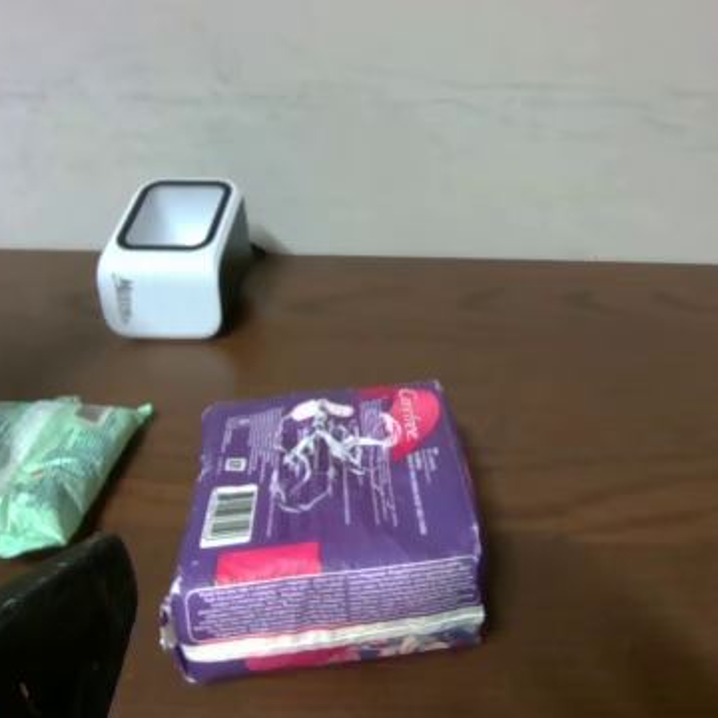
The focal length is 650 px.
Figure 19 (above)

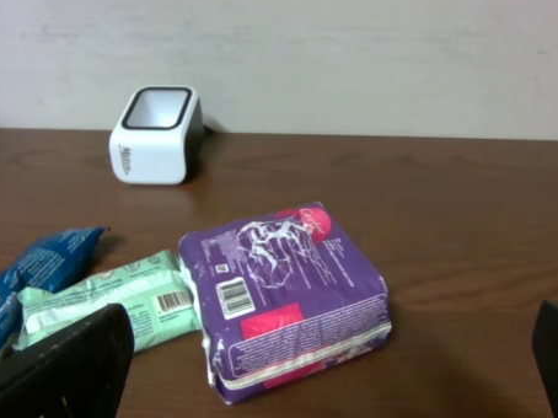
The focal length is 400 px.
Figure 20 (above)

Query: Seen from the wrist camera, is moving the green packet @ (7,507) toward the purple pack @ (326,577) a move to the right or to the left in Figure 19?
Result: right
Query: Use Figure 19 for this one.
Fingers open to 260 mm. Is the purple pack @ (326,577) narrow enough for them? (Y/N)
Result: Y
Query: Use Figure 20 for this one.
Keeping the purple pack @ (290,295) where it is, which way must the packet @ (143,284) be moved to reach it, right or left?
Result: right
